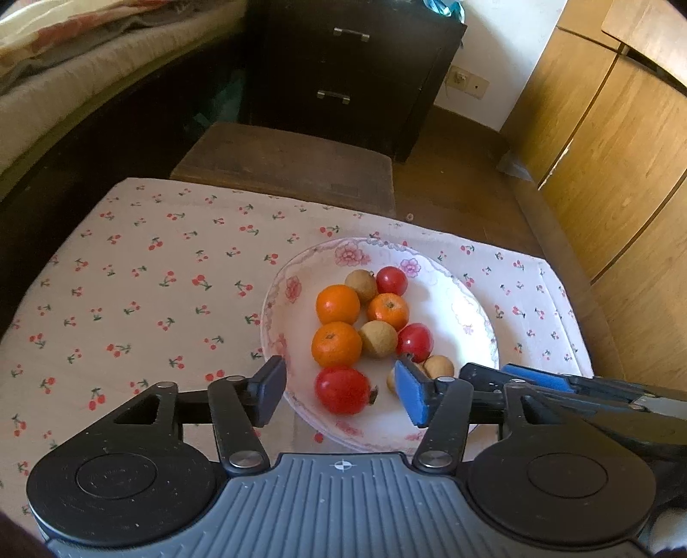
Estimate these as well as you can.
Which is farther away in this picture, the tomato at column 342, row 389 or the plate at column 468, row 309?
The farther one is the plate.
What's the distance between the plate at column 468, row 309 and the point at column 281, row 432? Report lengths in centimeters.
They're about 18.4 centimeters apart.
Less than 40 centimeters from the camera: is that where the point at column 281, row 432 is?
yes
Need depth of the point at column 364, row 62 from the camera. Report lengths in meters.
Close to 0.697 meters.
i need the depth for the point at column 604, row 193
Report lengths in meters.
0.626 meters or so.
